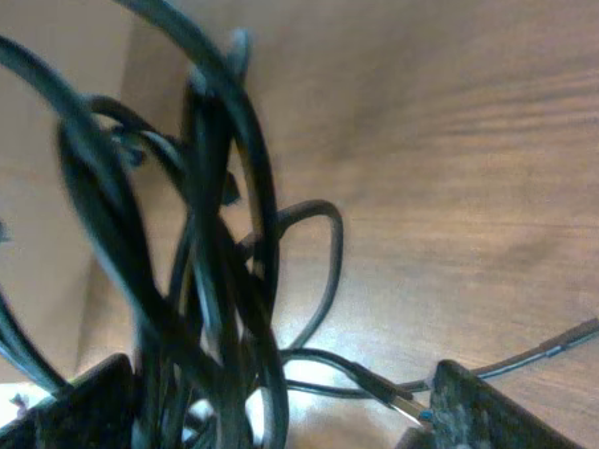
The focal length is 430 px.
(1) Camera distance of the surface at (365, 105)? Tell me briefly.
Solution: The distance between the lens and the surface at (365, 105) is 431 mm.
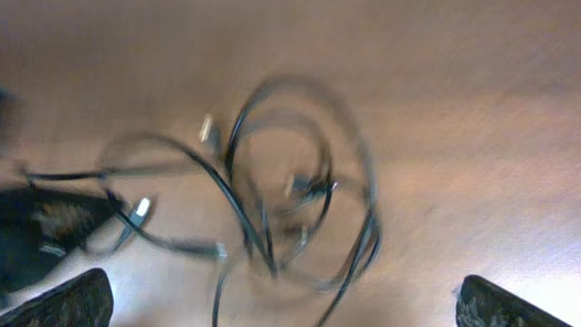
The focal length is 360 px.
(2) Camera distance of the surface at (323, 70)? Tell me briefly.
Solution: The distance between the lens and the surface at (323, 70) is 426 mm.
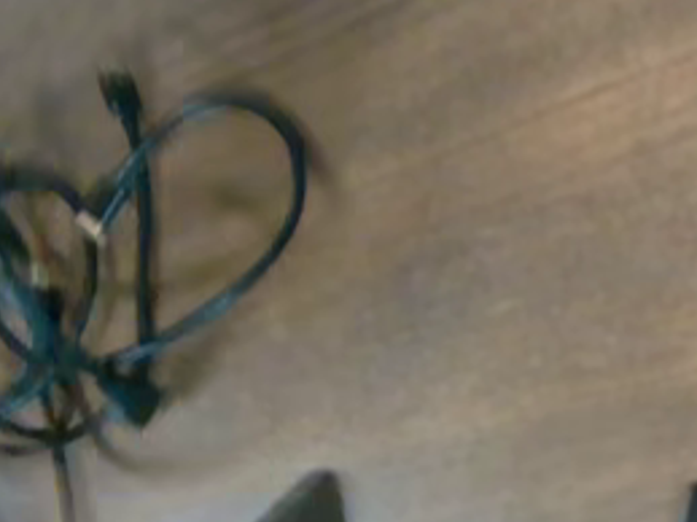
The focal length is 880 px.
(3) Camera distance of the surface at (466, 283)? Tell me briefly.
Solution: The distance between the lens and the surface at (466, 283) is 334 mm.
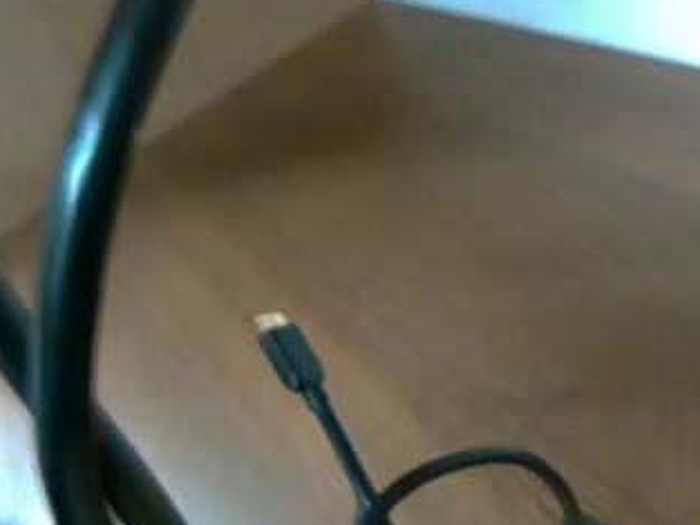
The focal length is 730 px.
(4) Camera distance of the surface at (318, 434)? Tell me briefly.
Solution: The distance between the lens and the surface at (318, 434) is 516 mm.
